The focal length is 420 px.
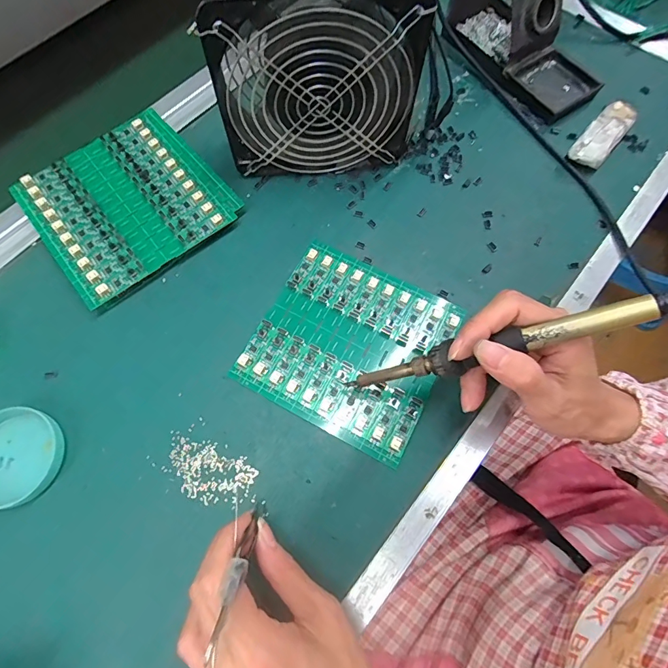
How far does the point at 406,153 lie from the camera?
38.5cm

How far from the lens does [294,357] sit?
0.318m

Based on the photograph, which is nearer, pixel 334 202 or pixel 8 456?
pixel 8 456

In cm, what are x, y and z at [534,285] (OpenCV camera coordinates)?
(16.5, -4.0, 34.4)

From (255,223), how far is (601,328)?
0.265m

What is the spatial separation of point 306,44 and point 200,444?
0.919 ft

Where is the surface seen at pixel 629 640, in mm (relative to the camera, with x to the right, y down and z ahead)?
(160, 165, 235)

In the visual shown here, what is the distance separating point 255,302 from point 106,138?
0.202m

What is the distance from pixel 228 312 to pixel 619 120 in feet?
1.284

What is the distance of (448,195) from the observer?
1.217ft

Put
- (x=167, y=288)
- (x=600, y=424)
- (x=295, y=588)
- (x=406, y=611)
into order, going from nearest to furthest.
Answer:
(x=295, y=588) < (x=600, y=424) < (x=167, y=288) < (x=406, y=611)

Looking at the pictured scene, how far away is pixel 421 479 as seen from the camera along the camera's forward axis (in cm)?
29.1

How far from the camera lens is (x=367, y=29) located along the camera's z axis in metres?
0.259

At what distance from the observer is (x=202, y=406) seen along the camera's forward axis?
306 millimetres

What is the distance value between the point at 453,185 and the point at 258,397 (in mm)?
253

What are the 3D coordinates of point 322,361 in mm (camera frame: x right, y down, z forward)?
(-9, 21, 317)

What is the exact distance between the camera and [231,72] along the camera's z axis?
0.279m

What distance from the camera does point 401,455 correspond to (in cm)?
29.6

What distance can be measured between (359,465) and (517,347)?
0.134 meters

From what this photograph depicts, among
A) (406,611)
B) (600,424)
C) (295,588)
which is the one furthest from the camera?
(406,611)

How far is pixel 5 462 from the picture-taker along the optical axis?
289 millimetres

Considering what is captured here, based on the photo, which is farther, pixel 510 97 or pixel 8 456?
pixel 510 97
